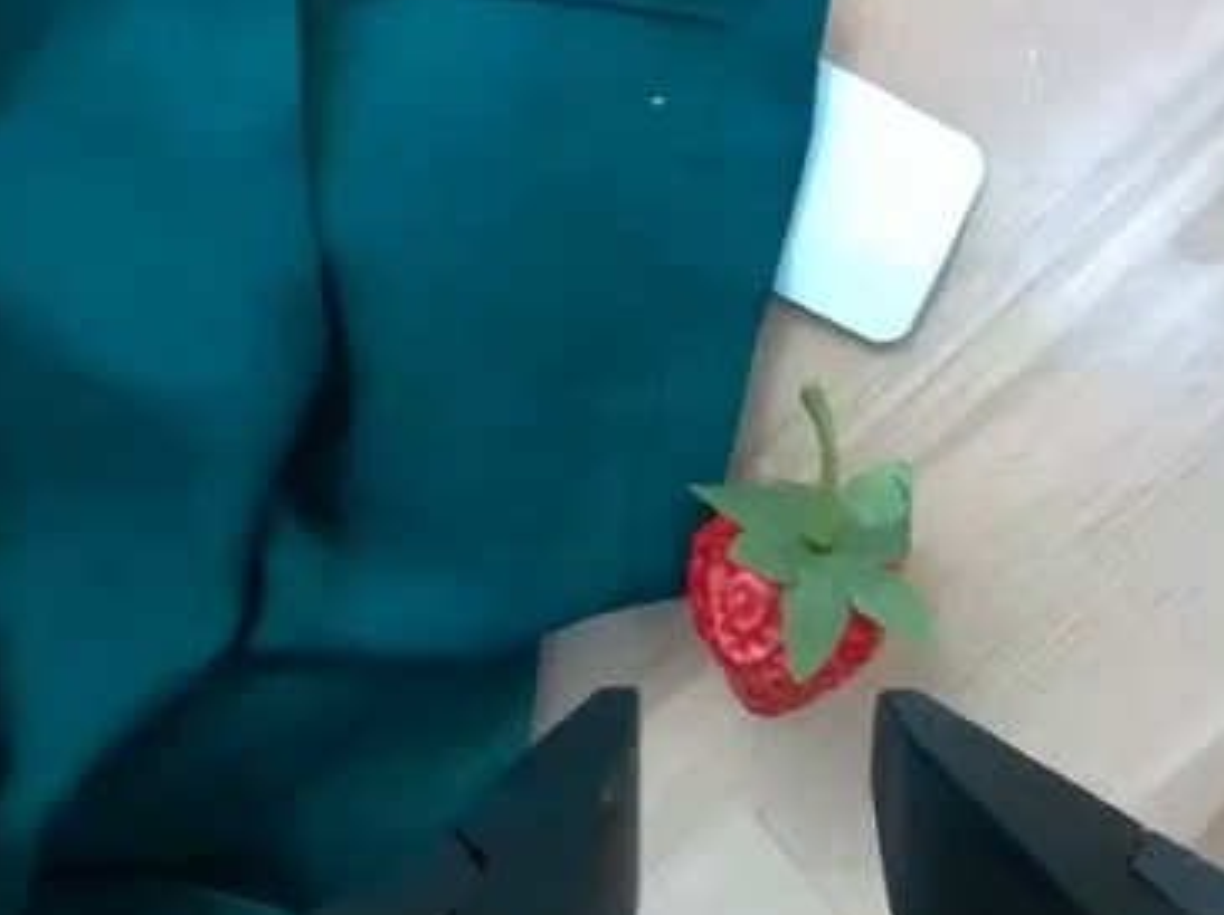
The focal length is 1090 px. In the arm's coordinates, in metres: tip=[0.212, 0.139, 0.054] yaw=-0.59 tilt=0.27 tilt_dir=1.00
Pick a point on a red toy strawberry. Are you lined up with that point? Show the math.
Red toy strawberry: at (799, 594)
Where the gripper would land: (754, 669)
Offset right in the picture ≈ 0.006 m
Offset up in the picture ≈ 0.010 m
Picture right, in the arm's axes = (cos(yaw), sin(yaw)) = (cos(-0.59), sin(-0.59)) = (0.831, -0.556)
Picture up, in the arm's axes = (-sin(yaw), cos(yaw)) = (0.556, 0.831)
Move = offset right × picture right + offset up × picture up = 0.006 × (0.831, -0.556) + 0.010 × (0.556, 0.831) = (0.011, 0.005) m
Goal = tip + move = (0.212, 0.139) + (0.011, 0.005) = (0.223, 0.144) m
Length of the move = √(0.011² + 0.005²) = 0.012 m
Lined up (within 0.02 m)? 0.012 < 0.02, so yes
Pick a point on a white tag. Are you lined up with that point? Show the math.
White tag: at (890, 165)
Where the gripper would land: (754, 669)
Offset right in the picture ≈ 0.024 m
Offset up in the picture ≈ 0.076 m
Picture right, in the arm's axes = (cos(yaw), sin(yaw)) = (cos(-0.59), sin(-0.59)) = (0.831, -0.556)
Picture up, in the arm's axes = (-sin(yaw), cos(yaw)) = (0.556, 0.831)
Move = offset right × picture right + offset up × picture up = 0.024 × (0.831, -0.556) + 0.076 × (0.556, 0.831) = (0.062, 0.050) m
Goal = tip + move = (0.212, 0.139) + (0.062, 0.050) = (0.274, 0.189) m
Length of the move = √(0.062² + 0.050²) = 0.080 m
Lined up (within 0.02 m)? 0.080 ≥ 0.02, so no
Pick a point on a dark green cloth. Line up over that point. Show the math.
Dark green cloth: at (182, 273)
Where the gripper would land: (754, 669)
Offset right in the picture ≈ -0.084 m
Offset up in the picture ≈ 0.058 m
Picture right, in the arm's axes = (cos(yaw), sin(yaw)) = (cos(-0.59), sin(-0.59)) = (0.831, -0.556)
Picture up, in the arm's axes = (-sin(yaw), cos(yaw)) = (0.556, 0.831)
Move = offset right × picture right + offset up × picture up = -0.084 × (0.831, -0.556) + 0.058 × (0.556, 0.831) = (-0.038, 0.095) m
Goal = tip + move = (0.212, 0.139) + (-0.038, 0.095) = (0.174, 0.234) m
Length of the move = √((-0.038)² + 0.095²) = 0.102 m
Lined up before the move (within 0.02 m)? 0.102 ≥ 0.02, so no
